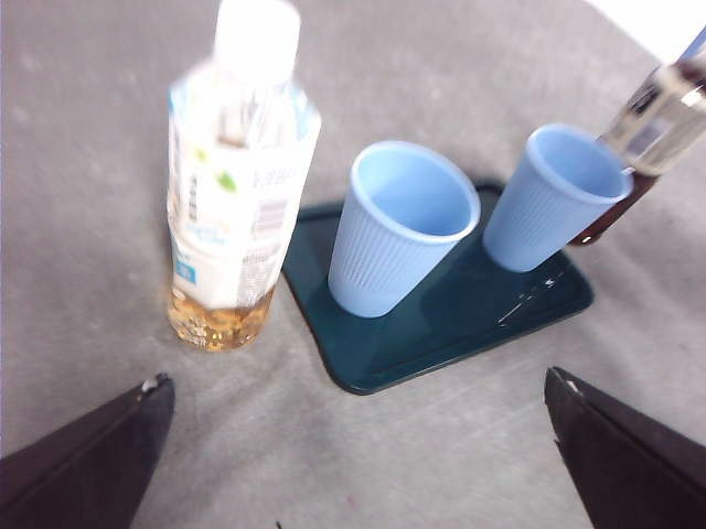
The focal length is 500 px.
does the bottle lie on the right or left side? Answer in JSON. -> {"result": "left"}
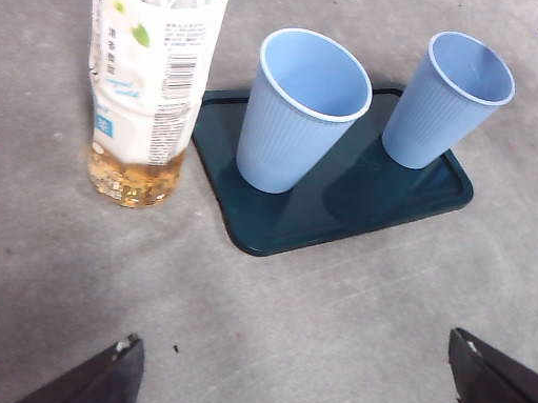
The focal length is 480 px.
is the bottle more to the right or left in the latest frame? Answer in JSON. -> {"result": "left"}
